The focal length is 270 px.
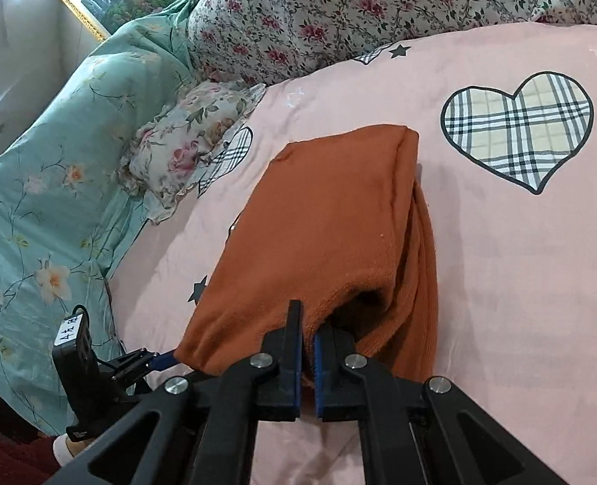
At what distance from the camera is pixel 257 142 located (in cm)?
60.4

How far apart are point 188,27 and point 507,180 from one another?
0.960 m

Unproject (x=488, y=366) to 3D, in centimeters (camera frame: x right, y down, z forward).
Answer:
(13.5, 8.9, 14.7)

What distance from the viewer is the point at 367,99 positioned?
0.430 m

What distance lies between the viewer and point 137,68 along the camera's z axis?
2.000ft

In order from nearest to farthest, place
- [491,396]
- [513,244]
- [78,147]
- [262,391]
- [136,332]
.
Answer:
[262,391] < [491,396] < [513,244] < [136,332] < [78,147]

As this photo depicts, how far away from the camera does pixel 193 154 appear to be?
2.384ft

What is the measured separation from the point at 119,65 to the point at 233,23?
37.4cm

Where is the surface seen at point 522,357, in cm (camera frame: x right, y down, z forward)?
(15.7, 8.2, 13.2)

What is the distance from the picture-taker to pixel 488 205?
0.727 ft

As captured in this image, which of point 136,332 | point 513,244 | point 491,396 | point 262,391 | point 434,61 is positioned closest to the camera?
point 262,391

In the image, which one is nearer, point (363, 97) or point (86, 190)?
point (363, 97)

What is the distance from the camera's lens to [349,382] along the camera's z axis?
0.249 ft

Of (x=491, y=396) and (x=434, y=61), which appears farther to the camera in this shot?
(x=434, y=61)

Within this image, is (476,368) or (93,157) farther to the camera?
(93,157)

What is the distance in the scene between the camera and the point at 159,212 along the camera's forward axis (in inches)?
28.49

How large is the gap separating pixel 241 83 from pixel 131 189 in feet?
1.594

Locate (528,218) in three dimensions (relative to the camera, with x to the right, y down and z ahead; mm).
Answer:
(207, -22, 183)

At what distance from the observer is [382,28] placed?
0.441 metres

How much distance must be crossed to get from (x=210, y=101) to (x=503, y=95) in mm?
748

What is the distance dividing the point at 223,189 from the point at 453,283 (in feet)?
1.645

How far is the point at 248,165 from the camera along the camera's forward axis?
576 millimetres

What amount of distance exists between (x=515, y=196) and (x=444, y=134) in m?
0.148
